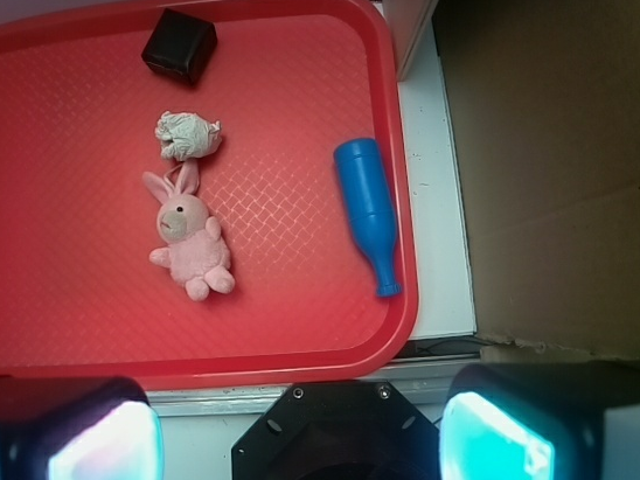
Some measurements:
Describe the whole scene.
A red tray holds a pink plush rabbit, a crumpled white wad, a black block and a blue bottle. Brown cardboard is visible to the right of the tray. Dark gripper parts with two bright glowing areas show along the bottom edge.
Can you measure the red tray at <392, 314> to the black block at <180, 47> (centimeters)?
25.0
Range to the red tray at <392, 314> (centimeters)?
27.3
What's the range from the camera to the point at <293, 158> (centimeters)?
29.4
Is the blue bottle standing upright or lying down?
Lying down.
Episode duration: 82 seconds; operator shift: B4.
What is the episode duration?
The episode duration is 82 seconds.
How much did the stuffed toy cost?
Can't tell from the photo.
